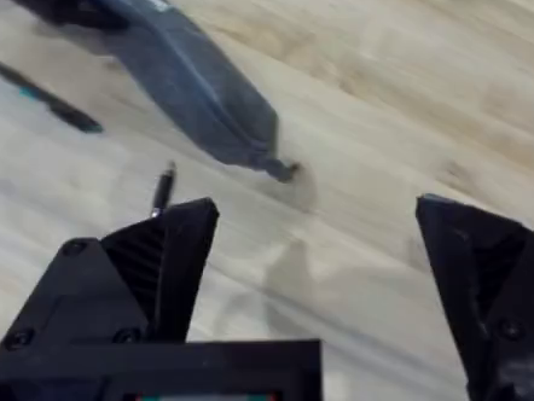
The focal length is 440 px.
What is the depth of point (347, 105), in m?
0.470
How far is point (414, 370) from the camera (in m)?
0.425
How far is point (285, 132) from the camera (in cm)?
46.2
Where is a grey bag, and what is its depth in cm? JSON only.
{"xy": [190, 79], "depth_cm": 37.3}
